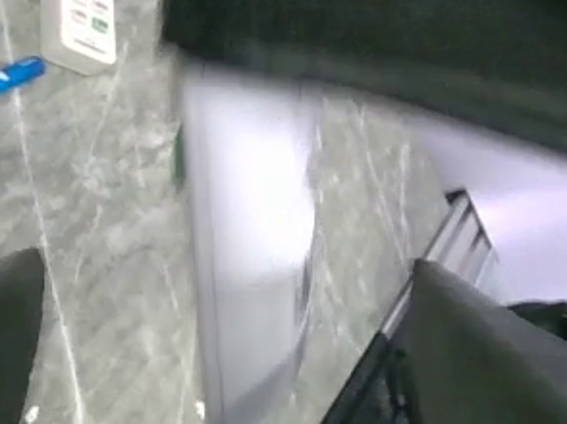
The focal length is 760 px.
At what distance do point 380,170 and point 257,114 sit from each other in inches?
21.64

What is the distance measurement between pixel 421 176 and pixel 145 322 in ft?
1.331

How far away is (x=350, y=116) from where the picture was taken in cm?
63.9

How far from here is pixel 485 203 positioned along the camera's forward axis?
80.2cm

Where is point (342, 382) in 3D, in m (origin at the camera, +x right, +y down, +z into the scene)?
(0.040, 0.116, 0.520)

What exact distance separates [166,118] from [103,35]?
0.072 m

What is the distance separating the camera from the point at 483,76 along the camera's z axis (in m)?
0.103

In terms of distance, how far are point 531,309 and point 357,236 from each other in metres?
0.147

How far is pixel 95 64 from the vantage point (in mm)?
384

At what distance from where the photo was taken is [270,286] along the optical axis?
13.7 centimetres

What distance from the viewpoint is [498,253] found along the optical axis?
82.3 centimetres

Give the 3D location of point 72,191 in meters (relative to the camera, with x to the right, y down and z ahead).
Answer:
(-0.104, -0.010, 0.368)

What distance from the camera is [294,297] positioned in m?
0.144

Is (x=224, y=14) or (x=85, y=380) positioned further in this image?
(x=85, y=380)

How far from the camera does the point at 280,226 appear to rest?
13.1 cm

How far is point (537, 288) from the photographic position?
2.698 ft

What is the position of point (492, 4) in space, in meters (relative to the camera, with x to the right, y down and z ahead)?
(0.027, -0.027, 0.097)

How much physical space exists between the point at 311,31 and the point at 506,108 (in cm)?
2.9
